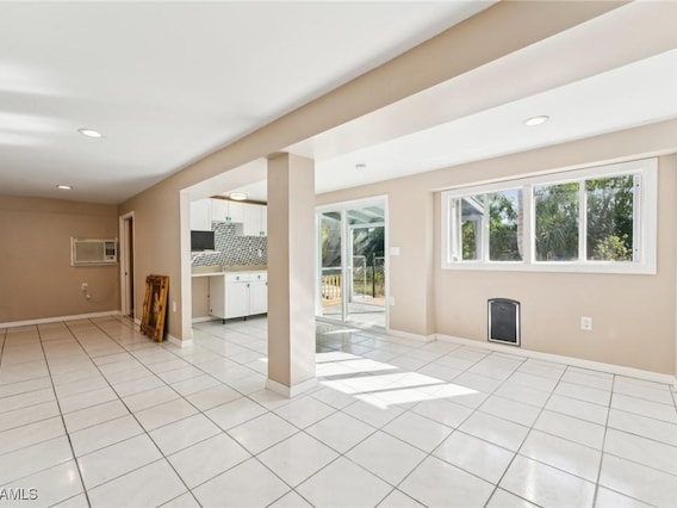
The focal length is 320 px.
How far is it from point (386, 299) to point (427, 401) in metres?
2.28

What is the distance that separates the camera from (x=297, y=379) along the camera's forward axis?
2800 mm

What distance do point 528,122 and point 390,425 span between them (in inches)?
104

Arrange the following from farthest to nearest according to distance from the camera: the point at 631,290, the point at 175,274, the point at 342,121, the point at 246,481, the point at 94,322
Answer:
the point at 94,322 > the point at 175,274 > the point at 631,290 > the point at 342,121 > the point at 246,481

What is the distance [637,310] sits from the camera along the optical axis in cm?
305

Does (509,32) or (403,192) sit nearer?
(509,32)

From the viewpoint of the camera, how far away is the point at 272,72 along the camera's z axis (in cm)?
188

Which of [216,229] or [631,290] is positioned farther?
[216,229]

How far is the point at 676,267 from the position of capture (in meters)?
2.82

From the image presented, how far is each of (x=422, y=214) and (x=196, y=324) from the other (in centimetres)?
419

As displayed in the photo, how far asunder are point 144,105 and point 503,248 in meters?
3.95

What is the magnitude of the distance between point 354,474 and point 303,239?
70.3 inches

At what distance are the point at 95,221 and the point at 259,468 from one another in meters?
6.54

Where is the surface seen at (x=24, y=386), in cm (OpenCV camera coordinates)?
(-291, 123, 293)

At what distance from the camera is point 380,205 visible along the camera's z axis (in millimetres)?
5075

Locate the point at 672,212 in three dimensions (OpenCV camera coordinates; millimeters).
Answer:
(2964, -366, 2853)

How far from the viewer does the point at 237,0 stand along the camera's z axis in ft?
4.44

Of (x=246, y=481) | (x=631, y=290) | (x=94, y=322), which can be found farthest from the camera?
(x=94, y=322)

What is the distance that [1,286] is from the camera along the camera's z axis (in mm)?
5346

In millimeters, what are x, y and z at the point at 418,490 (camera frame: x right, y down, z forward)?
(415, 1221, 1651)

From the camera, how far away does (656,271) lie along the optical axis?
2.94m

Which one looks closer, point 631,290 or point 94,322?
point 631,290

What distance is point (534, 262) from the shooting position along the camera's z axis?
3664 mm
